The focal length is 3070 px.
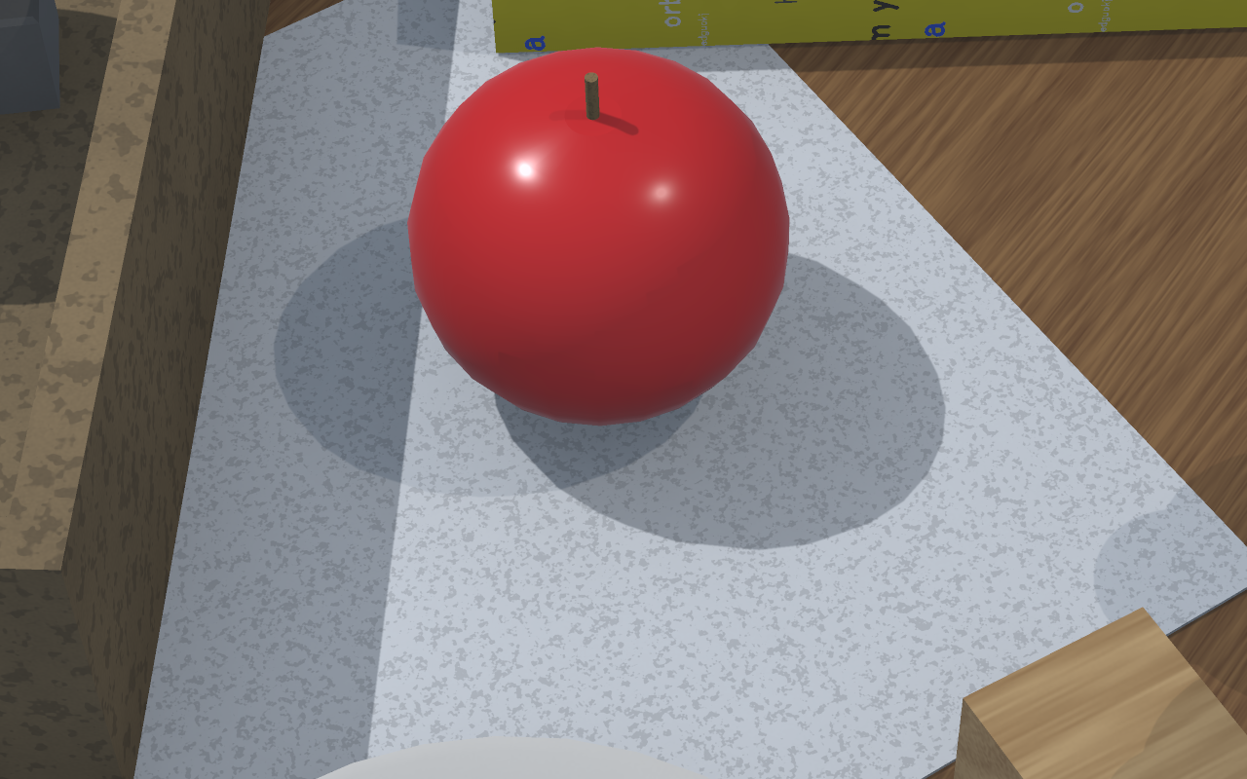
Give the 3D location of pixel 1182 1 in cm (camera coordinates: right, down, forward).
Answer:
(12.3, -8.5, 67.4)

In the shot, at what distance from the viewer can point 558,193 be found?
56.9 cm

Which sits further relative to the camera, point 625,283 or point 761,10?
point 761,10

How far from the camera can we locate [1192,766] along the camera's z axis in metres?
0.52

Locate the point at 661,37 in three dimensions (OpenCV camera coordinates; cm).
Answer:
(0.9, -7.8, 67.9)

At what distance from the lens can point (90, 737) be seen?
549 millimetres

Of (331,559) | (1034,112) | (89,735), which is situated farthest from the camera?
(1034,112)

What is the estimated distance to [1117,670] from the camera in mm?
535

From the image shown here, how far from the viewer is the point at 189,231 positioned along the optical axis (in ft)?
2.00

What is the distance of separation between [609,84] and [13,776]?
170 millimetres

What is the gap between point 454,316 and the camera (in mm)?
584

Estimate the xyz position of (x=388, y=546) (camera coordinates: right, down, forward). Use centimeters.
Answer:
(-4.6, 3.1, 60.0)

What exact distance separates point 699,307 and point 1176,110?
14.9cm

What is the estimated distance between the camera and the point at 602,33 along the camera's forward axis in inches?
26.69

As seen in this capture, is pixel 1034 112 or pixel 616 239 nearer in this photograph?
pixel 616 239

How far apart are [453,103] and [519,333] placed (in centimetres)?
11.3

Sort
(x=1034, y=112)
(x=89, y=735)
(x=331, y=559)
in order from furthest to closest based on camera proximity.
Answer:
(x=1034, y=112), (x=331, y=559), (x=89, y=735)

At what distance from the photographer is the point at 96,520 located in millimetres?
533

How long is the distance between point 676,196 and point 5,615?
14.6 centimetres

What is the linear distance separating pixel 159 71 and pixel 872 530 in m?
0.16

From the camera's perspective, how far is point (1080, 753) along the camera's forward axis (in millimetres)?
525

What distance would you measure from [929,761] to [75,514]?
6.47 inches

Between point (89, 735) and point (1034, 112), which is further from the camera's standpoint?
point (1034, 112)
